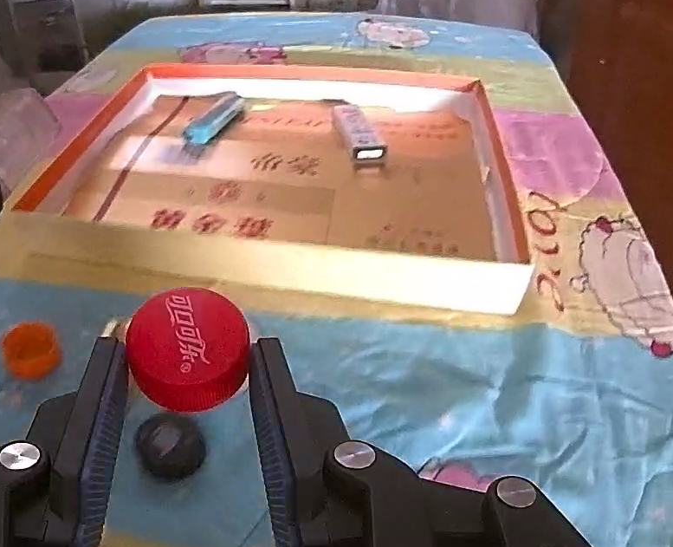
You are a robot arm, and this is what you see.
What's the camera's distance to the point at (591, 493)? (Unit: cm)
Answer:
Roughly 20.6 cm from the viewpoint.
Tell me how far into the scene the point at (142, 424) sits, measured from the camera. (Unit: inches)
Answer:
Looks like 8.3 in.
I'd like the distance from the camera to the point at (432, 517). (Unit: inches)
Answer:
It's roughly 2.9 in from the lens.
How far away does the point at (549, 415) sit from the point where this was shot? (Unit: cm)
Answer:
The camera is 23.5 cm from the point at (549, 415).
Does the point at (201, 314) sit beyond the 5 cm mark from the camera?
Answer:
yes
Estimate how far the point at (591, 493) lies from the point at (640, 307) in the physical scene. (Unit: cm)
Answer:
I'd say 12.7 cm.
